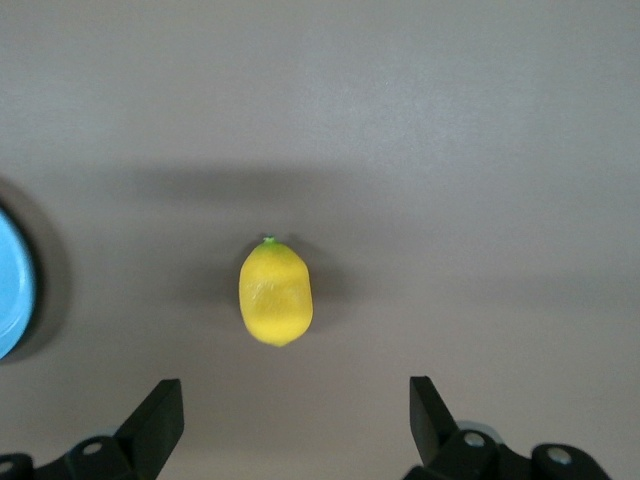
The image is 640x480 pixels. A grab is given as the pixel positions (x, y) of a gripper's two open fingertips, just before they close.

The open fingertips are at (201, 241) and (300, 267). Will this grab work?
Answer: No

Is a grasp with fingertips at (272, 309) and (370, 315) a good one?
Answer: No

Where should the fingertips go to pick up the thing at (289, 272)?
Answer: [[232, 292], [323, 286]]

